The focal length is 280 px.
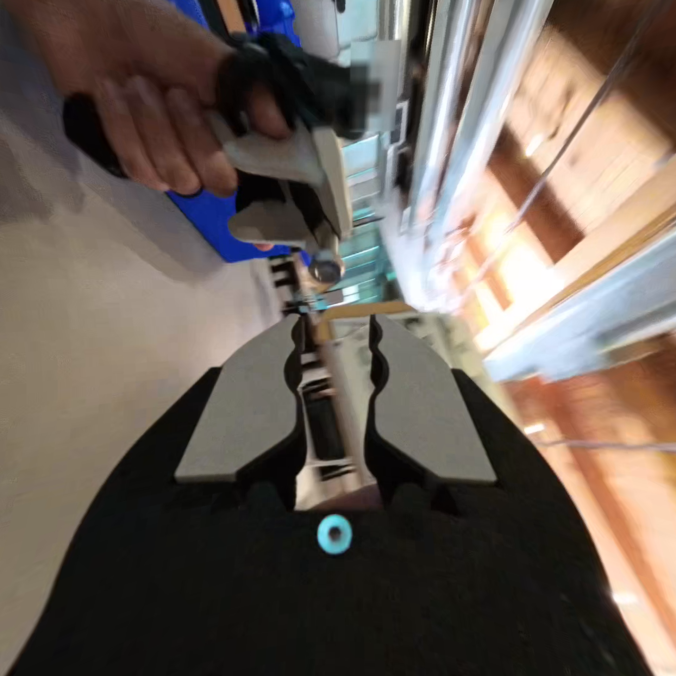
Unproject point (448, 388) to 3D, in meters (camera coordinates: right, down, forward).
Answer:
(0.033, 0.015, 0.085)

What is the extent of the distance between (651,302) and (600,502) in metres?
3.009

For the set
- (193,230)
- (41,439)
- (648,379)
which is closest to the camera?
(41,439)

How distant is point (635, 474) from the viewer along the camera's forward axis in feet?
9.737

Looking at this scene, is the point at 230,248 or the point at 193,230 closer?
the point at 193,230

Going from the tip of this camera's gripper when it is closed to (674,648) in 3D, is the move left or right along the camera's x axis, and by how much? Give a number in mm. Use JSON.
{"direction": "right", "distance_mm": 3429}

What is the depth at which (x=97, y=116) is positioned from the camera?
146 mm

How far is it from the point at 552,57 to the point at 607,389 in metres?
3.010

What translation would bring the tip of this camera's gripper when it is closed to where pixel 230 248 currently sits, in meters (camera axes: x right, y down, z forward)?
(-0.162, -0.127, 0.286)

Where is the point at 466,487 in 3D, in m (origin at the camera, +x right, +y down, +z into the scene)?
(0.028, 0.032, 0.061)

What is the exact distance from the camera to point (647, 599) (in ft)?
9.887

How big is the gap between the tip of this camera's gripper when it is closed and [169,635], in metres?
0.118

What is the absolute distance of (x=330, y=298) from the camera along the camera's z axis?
381.9cm

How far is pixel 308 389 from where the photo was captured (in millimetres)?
2003

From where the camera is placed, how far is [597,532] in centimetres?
338.7

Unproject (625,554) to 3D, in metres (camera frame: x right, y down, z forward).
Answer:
(3.170, 2.390, 3.127)

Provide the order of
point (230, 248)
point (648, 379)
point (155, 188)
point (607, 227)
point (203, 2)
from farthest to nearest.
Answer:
1. point (648, 379)
2. point (607, 227)
3. point (203, 2)
4. point (230, 248)
5. point (155, 188)

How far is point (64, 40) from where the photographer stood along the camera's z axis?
0.469 ft

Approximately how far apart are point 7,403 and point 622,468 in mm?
4639

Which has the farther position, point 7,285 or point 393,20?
point 393,20

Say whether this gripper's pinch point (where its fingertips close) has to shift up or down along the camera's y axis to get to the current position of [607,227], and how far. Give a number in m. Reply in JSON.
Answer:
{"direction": "up", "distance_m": 0.784}

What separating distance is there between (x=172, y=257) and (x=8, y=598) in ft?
0.882

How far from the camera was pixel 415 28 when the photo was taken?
3.921 metres

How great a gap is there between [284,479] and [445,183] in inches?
181.10

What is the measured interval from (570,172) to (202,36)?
151.22 inches

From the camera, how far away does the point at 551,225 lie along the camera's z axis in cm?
314.0

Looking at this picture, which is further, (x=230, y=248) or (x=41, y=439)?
(x=230, y=248)
